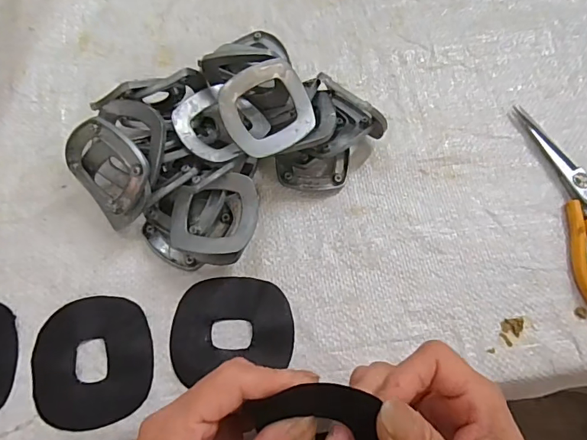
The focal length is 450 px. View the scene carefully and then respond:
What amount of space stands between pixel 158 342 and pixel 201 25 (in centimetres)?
27.6

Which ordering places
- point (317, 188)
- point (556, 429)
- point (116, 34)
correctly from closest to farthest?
1. point (317, 188)
2. point (116, 34)
3. point (556, 429)

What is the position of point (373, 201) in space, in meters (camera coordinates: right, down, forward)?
(0.061, -0.014, 0.345)

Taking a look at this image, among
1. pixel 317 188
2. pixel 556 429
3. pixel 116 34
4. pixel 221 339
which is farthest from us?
pixel 556 429

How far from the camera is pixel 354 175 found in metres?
0.351

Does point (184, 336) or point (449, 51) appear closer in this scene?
point (184, 336)

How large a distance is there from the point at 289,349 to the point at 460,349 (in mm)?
117

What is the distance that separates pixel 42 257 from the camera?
324 millimetres

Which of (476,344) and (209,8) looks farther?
(209,8)

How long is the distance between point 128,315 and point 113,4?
0.279m

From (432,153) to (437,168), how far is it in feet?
0.042

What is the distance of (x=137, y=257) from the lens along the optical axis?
32.5cm

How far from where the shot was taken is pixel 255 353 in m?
0.304

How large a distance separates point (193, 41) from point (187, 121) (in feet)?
0.407

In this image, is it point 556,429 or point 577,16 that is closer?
point 577,16

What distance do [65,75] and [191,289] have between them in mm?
213

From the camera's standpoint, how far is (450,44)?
39.7 centimetres

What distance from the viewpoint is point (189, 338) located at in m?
0.306

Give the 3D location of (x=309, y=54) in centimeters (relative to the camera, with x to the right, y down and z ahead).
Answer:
(1.4, -14.6, 39.0)

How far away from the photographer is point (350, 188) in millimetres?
347

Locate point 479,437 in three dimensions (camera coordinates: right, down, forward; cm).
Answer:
(8.1, 9.5, 20.2)

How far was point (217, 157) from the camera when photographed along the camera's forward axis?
30.1 cm

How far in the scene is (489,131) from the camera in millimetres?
367
